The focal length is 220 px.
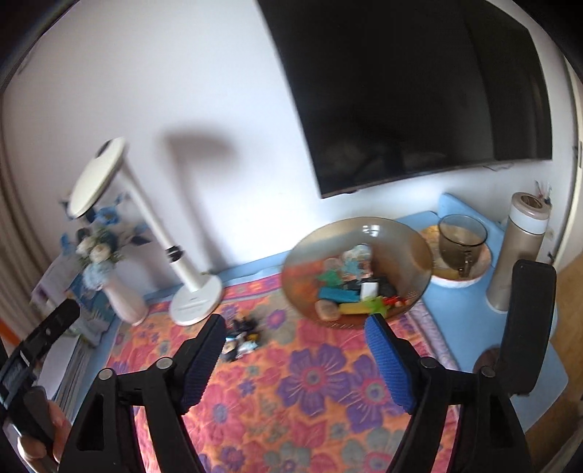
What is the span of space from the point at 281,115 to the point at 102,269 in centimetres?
54.3

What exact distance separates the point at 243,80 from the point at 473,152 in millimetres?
533

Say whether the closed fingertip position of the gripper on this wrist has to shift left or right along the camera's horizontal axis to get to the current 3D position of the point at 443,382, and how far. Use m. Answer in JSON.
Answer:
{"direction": "right", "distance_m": 0.051}

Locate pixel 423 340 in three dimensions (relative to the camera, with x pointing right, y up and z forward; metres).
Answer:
(0.198, -0.127, 0.286)

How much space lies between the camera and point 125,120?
33.8 cm

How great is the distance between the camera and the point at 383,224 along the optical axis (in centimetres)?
43.6

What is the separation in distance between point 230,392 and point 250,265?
0.344 metres

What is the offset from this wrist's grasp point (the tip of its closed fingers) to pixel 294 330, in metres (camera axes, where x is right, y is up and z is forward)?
(-0.001, -0.092, 0.251)

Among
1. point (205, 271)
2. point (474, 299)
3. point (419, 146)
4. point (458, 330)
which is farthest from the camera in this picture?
point (205, 271)

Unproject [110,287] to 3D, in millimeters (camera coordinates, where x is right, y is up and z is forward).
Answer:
(-477, -78, 437)

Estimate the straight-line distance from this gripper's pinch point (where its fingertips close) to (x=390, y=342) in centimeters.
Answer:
5.9

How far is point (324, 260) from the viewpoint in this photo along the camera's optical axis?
0.478 metres

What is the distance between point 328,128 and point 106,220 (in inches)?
20.06

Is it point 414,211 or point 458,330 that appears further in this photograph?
point 414,211

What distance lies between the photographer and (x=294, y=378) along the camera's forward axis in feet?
1.008

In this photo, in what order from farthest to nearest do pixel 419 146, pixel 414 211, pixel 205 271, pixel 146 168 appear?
1. pixel 205 271
2. pixel 414 211
3. pixel 146 168
4. pixel 419 146

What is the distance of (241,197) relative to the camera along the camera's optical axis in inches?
19.69

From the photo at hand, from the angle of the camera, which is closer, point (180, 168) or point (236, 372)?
point (236, 372)

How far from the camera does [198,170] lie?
44.8 cm

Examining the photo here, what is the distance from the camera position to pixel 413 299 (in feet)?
0.961

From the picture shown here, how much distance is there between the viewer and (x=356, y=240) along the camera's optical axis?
1.550 feet

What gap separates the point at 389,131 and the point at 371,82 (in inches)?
3.98

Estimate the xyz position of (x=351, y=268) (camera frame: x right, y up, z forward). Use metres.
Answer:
(0.109, -0.020, 0.420)

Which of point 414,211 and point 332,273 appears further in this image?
point 414,211

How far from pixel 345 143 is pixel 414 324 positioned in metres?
0.329

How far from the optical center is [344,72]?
0.275m

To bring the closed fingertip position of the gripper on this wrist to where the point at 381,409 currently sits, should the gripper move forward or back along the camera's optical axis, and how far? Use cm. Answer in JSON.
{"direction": "forward", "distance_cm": 10.0}
